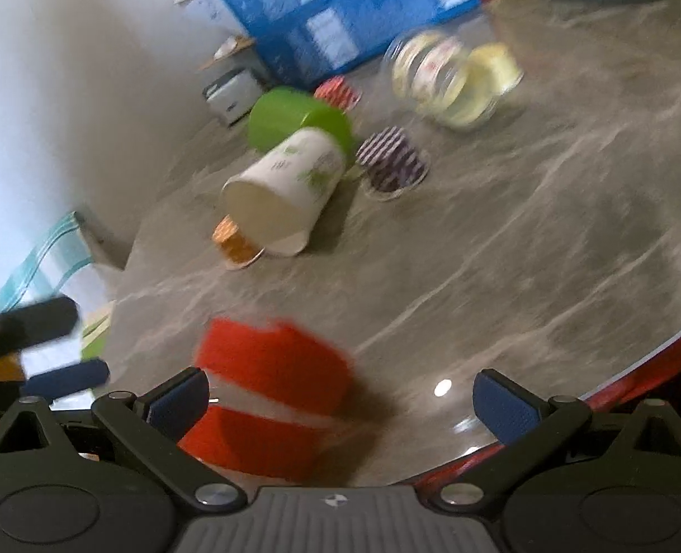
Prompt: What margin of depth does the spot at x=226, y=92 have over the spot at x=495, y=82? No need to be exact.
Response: roughly 32cm

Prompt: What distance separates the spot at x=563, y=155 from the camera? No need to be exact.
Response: roughly 22cm

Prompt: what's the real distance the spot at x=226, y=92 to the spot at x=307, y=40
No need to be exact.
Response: roughly 19cm

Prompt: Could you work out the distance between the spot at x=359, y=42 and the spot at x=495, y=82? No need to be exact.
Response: roughly 28cm

